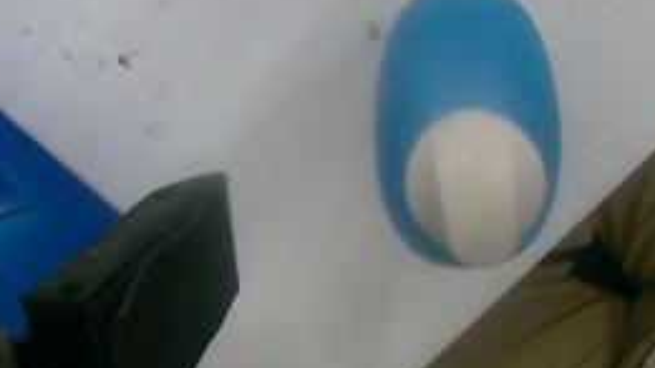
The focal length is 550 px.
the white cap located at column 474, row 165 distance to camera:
119 millimetres.
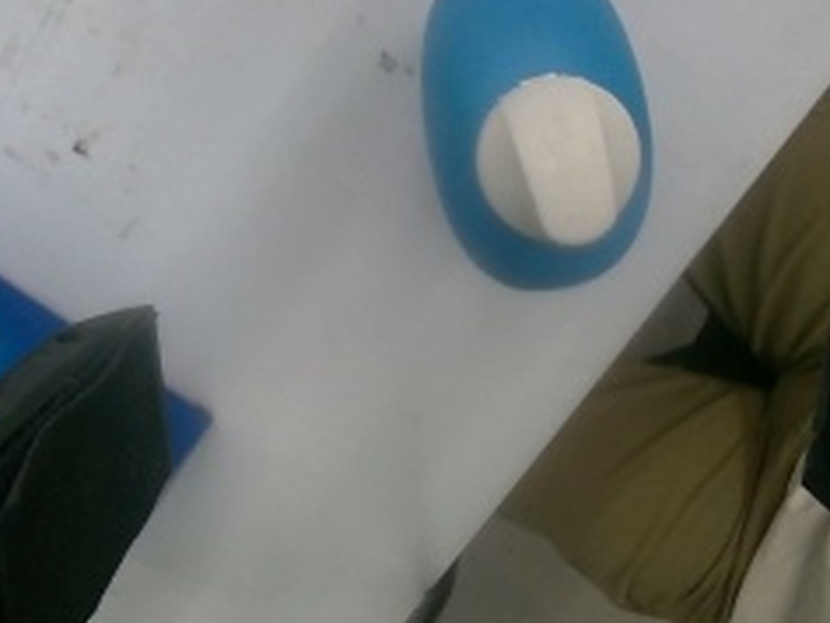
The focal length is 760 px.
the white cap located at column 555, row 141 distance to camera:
145 millimetres.
